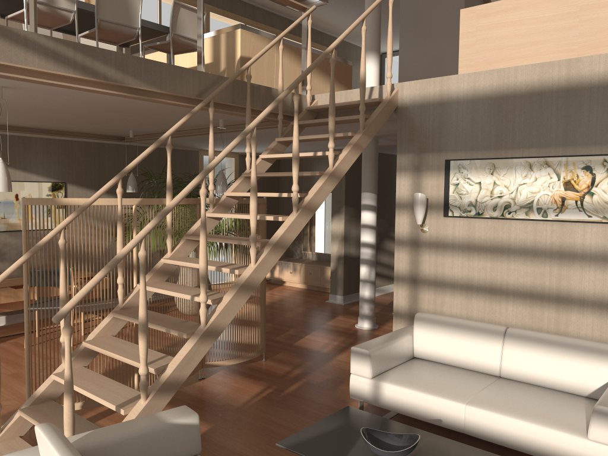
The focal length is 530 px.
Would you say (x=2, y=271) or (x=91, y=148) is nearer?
(x=2, y=271)

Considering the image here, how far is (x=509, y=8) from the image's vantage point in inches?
169

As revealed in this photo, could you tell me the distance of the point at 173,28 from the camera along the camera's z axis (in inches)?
198

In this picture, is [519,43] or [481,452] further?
[519,43]

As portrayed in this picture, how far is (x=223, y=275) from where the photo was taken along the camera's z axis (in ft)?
30.6

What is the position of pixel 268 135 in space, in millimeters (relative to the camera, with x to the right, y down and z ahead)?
(-433, -1140, 6460)

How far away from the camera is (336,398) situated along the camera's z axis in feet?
14.4

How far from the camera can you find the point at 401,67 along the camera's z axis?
346 inches

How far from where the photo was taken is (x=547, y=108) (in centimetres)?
396

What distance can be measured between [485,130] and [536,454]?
2.44 meters

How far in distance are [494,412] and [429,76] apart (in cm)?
643

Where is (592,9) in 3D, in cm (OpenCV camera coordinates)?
(214, -162, 392)

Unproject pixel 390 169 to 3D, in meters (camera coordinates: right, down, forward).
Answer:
(1.48, -0.99, 8.96)

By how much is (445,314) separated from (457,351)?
2.03ft

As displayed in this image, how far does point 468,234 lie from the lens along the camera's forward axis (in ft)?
14.4

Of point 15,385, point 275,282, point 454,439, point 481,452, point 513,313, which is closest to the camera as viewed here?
point 481,452

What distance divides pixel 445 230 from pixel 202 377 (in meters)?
2.53

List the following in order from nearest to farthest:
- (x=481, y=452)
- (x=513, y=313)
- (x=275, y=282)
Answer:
(x=481, y=452)
(x=513, y=313)
(x=275, y=282)

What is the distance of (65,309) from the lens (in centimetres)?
254

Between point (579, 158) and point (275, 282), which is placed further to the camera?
point (275, 282)

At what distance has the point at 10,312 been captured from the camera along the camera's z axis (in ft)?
21.7

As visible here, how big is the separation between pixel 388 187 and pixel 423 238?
4333mm

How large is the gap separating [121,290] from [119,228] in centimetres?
44
